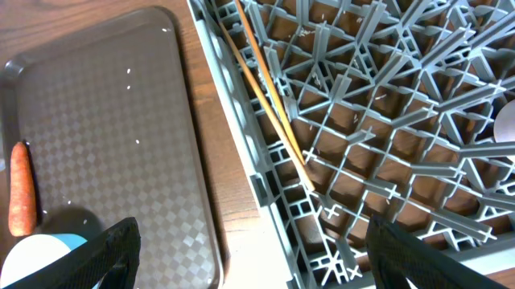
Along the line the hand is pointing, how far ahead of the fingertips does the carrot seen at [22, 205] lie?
Approx. 22.0 cm.
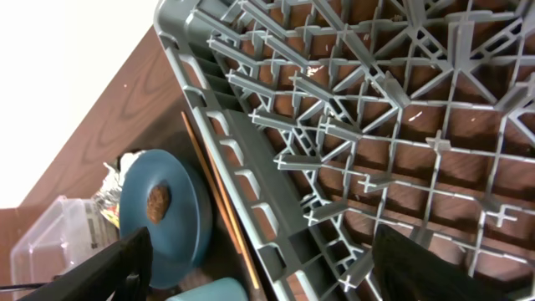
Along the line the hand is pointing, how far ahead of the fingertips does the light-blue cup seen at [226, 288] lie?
Approx. 18.1 cm.
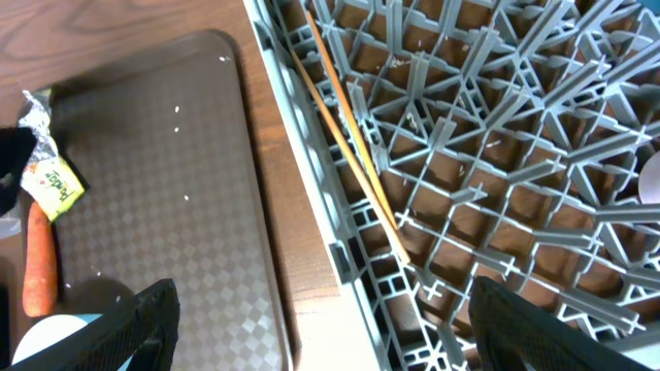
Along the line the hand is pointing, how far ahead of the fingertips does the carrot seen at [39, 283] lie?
Approx. 21.3 cm.
